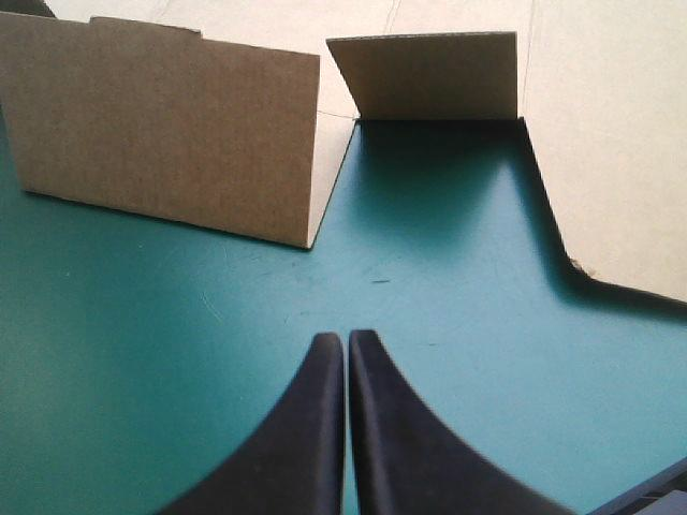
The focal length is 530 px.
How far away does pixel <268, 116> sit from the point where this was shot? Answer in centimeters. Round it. Approximately 26 cm.
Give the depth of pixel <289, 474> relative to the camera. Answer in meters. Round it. Approximately 0.07 m.
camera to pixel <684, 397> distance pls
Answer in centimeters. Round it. Approximately 24 cm.
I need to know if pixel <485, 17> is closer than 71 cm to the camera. Yes.
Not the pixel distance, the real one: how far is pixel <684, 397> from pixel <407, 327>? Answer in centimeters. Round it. Approximately 12 cm.
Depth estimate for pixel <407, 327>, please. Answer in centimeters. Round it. Approximately 26 cm.
